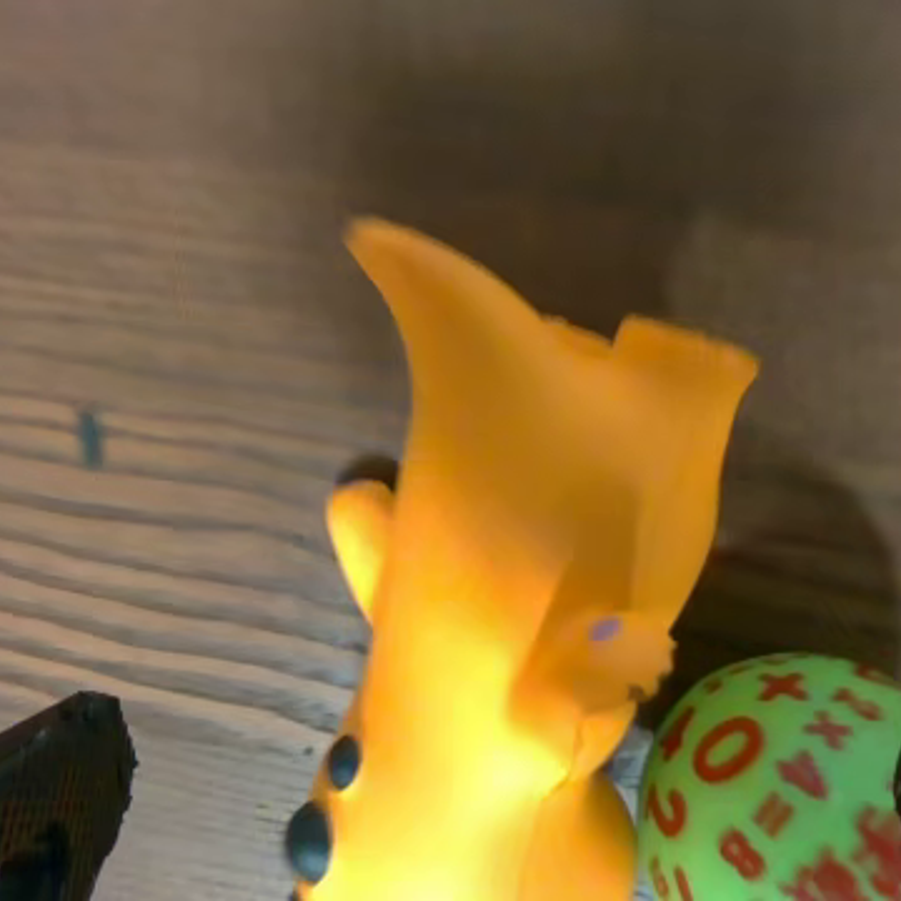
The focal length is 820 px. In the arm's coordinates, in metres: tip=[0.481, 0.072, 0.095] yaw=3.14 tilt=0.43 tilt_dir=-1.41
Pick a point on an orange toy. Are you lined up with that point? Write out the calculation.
Orange toy: at (524, 561)
Where the gripper would land: (513, 642)
Gap right in the image ≈ 0.002 m
Gap up in the image ≈ 0.014 m
Image right, in the arm's axes = (cos(yaw), sin(yaw)) = (cos(3.14), sin(3.14)) = (-1.000, 0.002)
Image up, in the arm's axes = (-sin(yaw), cos(yaw)) = (-0.002, -1.000)
Move = gap right × image right + gap up × image up = 0.002 × (-1.000, 0.002) + 0.014 × (-0.002, -1.000) = (-0.002, -0.014) m
New position = tip + move = (0.481, 0.072) + (-0.002, -0.014) = (0.479, 0.058) m
Distance to move = √((-0.002)² + (-0.014)²) = 0.014 m
Lined up (within 0.02 m)? 0.014 < 0.02, so yes
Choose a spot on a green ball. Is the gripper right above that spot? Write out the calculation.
Green ball: at (769, 822)
Where the gripper would land: (513, 642)
Gap right in the image ≈ 0.044 m
Gap up in the image ≈ -0.031 m
Image right, in the arm's axes = (cos(yaw), sin(yaw)) = (cos(3.14), sin(3.14)) = (-1.000, 0.002)
Image up, in the arm's axes = (-sin(yaw), cos(yaw)) = (-0.002, -1.000)
Move = gap right × image right + gap up × image up = 0.044 × (-1.000, 0.002) + (-0.031) × (-0.002, -1.000) = (-0.044, 0.031) m
New position = tip + move = (0.481, 0.072) + (-0.044, 0.031) = (0.437, 0.103) m
Distance to move = √((-0.044)² + 0.031²) = 0.054 m
Lined up (within 0.02 m)? 0.054 ≥ 0.02, so no
